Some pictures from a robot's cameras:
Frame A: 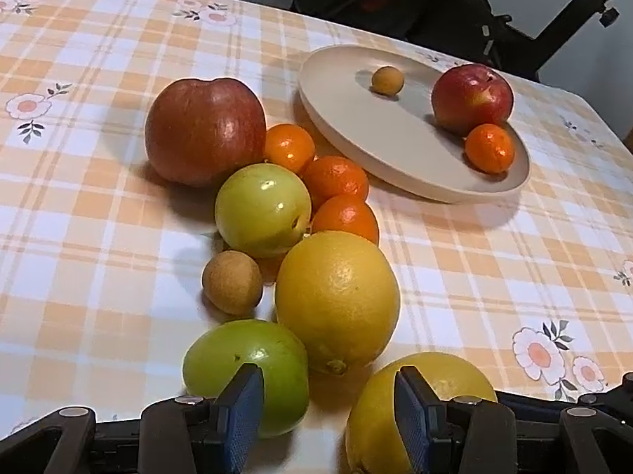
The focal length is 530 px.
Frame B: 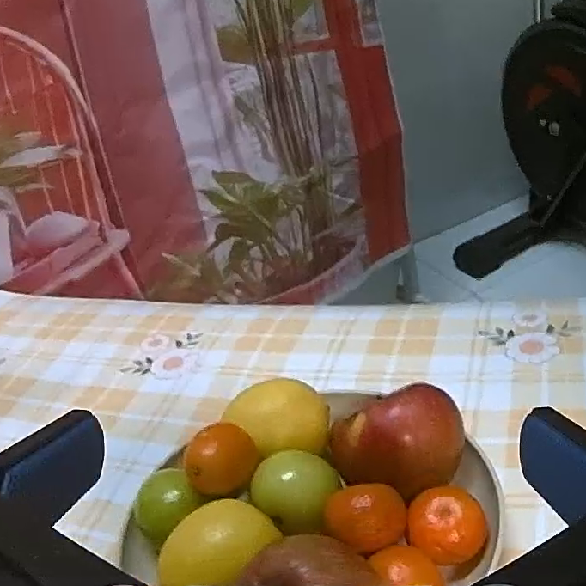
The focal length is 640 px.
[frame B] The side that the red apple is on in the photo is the right.
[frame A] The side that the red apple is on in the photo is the left.
